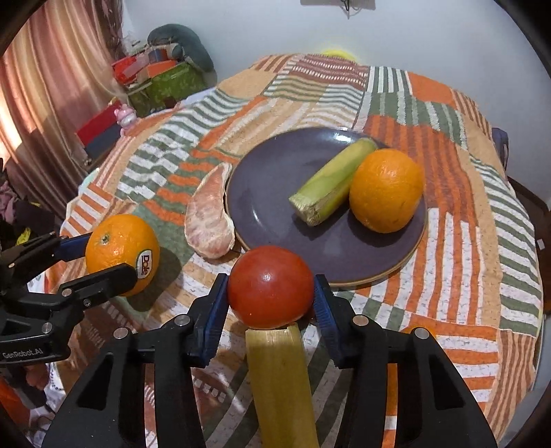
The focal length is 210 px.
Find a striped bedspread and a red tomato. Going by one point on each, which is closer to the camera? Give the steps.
Striped bedspread: pixel (435, 120), depth ~ 24.8 cm
Red tomato: pixel (270, 283), depth ~ 9.6 cm
Comparison: 9.6 < 24.8
Closer: red tomato
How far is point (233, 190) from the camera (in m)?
0.199
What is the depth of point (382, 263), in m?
0.143
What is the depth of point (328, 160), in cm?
22.1
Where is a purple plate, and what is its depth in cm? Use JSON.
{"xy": [353, 255], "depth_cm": 15.8}
